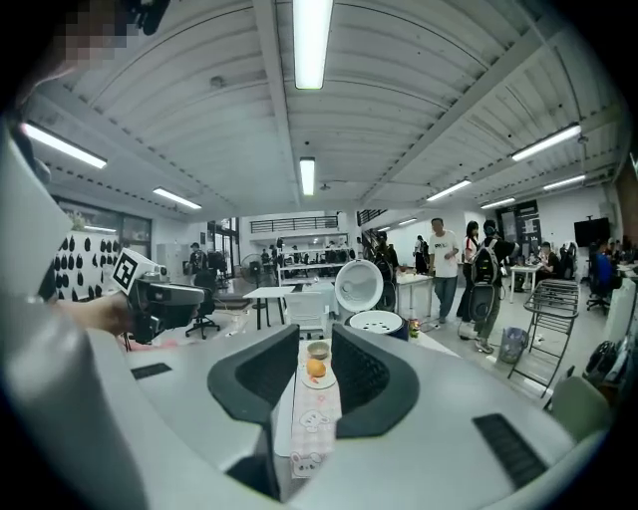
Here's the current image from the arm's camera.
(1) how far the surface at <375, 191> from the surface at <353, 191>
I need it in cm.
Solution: 58.5
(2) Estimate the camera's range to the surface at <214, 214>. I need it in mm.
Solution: 3682
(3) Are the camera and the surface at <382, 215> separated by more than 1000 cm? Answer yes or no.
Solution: No.
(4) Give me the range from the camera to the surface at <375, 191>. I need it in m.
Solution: 3.416
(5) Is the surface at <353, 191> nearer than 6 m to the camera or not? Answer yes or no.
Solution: Yes.
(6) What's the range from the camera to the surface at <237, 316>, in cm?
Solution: 296.9
